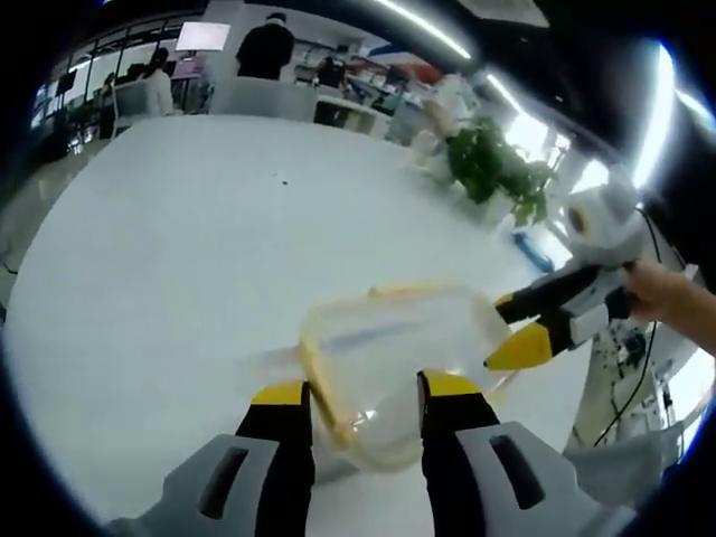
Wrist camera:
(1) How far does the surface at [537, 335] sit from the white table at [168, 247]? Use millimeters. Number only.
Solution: 346
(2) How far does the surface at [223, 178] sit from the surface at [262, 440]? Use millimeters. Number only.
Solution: 394
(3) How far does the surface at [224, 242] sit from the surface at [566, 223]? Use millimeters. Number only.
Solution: 4581
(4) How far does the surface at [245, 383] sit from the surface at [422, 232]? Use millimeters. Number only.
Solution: 371
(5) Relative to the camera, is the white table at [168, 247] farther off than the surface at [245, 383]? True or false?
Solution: true
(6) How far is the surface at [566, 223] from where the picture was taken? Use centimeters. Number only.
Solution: 293.8
